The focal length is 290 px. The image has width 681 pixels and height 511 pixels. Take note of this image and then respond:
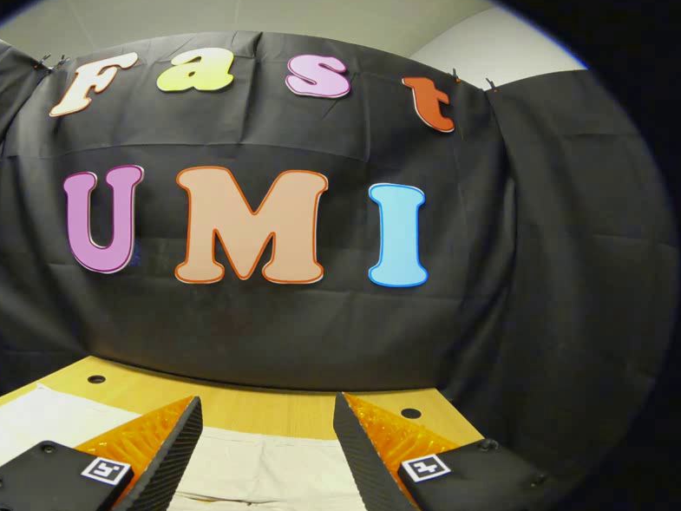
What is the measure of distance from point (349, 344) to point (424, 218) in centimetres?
38.8

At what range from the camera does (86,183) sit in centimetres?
44.1

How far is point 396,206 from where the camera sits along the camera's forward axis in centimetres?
65.4

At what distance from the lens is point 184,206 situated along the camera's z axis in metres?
0.521

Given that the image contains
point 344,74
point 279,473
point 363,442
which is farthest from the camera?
point 344,74

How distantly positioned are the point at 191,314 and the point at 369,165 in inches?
22.61

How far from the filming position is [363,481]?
0.254 ft

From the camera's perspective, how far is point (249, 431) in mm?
382

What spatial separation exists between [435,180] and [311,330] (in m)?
0.533

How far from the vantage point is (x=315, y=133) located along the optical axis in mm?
619

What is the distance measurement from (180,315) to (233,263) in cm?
18.2

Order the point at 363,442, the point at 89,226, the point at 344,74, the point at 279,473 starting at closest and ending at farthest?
the point at 363,442 < the point at 279,473 < the point at 89,226 < the point at 344,74

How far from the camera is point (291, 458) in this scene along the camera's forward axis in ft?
1.089

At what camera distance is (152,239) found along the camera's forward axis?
0.501m

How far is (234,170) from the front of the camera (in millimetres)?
556

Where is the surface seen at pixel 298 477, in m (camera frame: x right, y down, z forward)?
(-0.033, 0.374, 0.288)

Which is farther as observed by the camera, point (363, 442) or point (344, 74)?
point (344, 74)

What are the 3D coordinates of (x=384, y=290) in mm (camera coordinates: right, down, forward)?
(103, 87, 627)

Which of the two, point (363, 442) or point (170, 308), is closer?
point (363, 442)

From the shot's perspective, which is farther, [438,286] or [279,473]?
[438,286]

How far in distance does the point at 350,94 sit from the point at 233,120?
33.7 cm

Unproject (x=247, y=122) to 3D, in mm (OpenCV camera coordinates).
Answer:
(-200, -373, 578)

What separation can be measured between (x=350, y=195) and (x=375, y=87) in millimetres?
434
